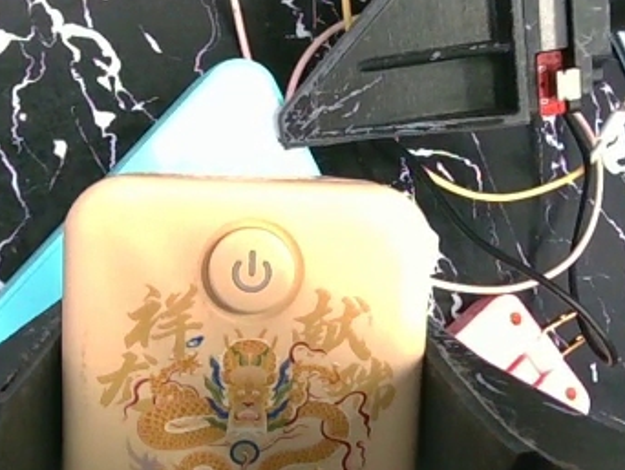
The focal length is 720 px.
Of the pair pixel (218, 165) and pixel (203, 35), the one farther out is pixel (203, 35).
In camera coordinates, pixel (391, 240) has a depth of one hundred seven millimetres.
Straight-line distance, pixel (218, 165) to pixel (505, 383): one hundred fifty-four millimetres.
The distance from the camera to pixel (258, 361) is one hundred six millimetres.
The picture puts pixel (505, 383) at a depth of one hundred five millimetres.
